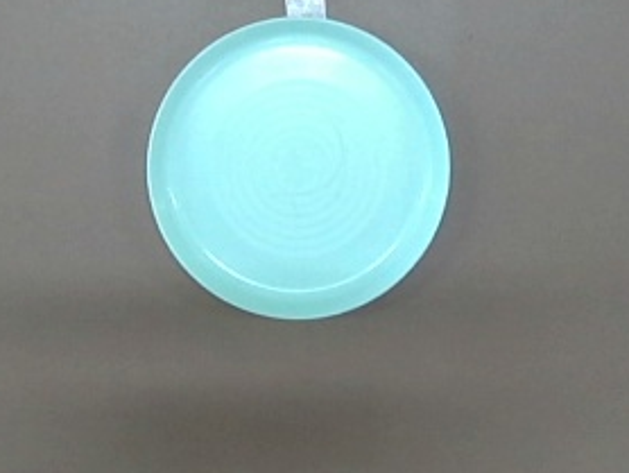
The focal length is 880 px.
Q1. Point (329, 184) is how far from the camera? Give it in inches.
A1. It's roughly 21.7 in from the lens.

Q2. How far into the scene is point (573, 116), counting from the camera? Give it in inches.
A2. 21.9 in from the camera.

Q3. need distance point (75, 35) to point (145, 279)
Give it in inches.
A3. The distance is about 6.3 in.

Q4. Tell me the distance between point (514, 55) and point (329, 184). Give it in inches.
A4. Roughly 5.5 in in a straight line.

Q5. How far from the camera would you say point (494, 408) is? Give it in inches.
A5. 22.8 in, roughly.

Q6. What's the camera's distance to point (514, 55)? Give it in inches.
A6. Close to 21.6 in.

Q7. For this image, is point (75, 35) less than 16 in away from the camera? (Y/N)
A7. N

